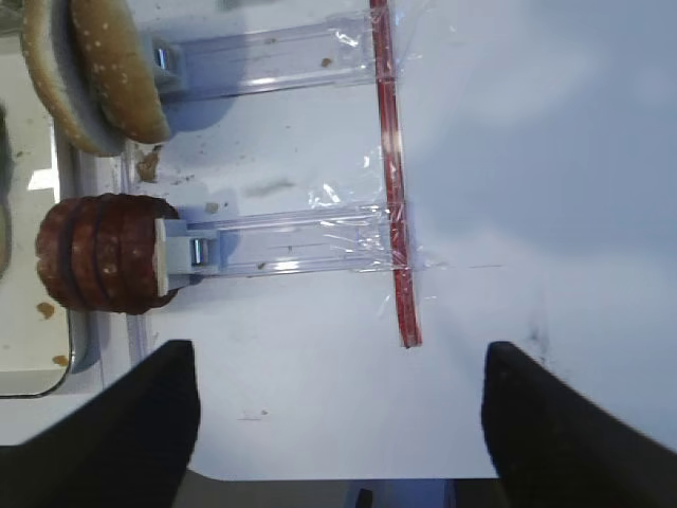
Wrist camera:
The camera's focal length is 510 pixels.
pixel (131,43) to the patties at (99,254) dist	4.0 inches
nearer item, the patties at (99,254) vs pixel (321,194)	the patties at (99,254)
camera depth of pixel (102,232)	10.2 inches
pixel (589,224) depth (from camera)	11.0 inches
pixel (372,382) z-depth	11.8 inches
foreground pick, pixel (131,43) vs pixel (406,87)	pixel (131,43)
